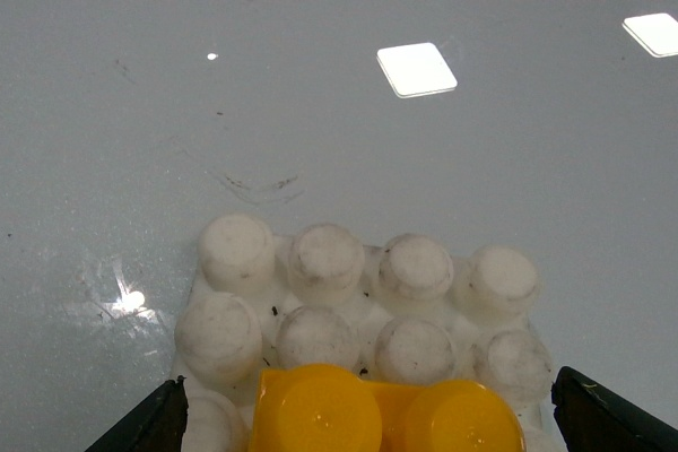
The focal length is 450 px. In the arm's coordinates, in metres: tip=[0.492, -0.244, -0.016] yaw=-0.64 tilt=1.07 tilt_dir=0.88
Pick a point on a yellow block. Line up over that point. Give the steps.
Yellow block: at (380, 442)
Where the gripper would land: (355, 373)
Error right in the picture ≈ 0.005 m
Error up in the picture ≈ -0.015 m
Picture right, in the arm's axes = (cos(yaw), sin(yaw)) = (cos(-0.64), sin(-0.64)) = (0.802, -0.597)
Picture up, in the arm's axes = (-sin(yaw), cos(yaw)) = (0.597, 0.802)
Move = error right × picture right + error up × picture up = 0.005 × (0.802, -0.597) + (-0.015) × (0.597, 0.802) = (-0.005, -0.015) m
Target = tip + move = (0.492, -0.244) + (-0.005, -0.015) = (0.487, -0.259) m
Distance to move = √((-0.005)² + (-0.015)²) = 0.016 m
Lined up before the move (within 0.02 m)? 0.016 < 0.02, so yes
